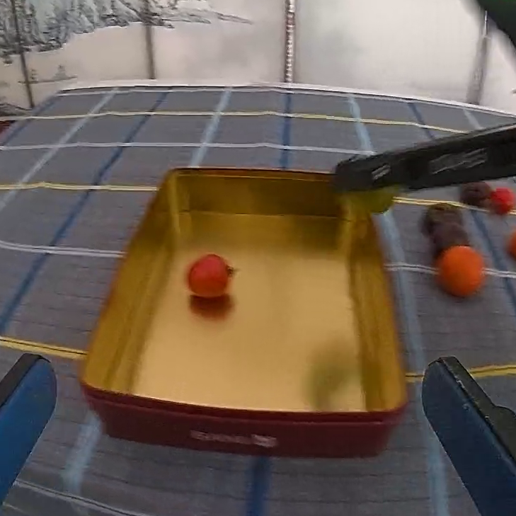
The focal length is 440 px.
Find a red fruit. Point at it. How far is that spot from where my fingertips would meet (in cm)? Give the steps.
Where the fingertips would meet: at (237, 344), depth ≈ 13.1 cm
Red fruit: at (209, 277), depth ≈ 31.3 cm
Ahead = object depth - fingertip depth = 31.3 - 13.1 = 18.2 cm
Right of the fingertips ≈ -2.0 cm
Down from the fingertips ≈ -0.1 cm
Total distance = √(ahead² + right² + down²) = √(18.2² + (-2.0)² + (-0.1)²) = 18.3 cm
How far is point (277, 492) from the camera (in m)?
0.206
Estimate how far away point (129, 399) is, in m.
0.206
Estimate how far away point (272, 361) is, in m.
0.281
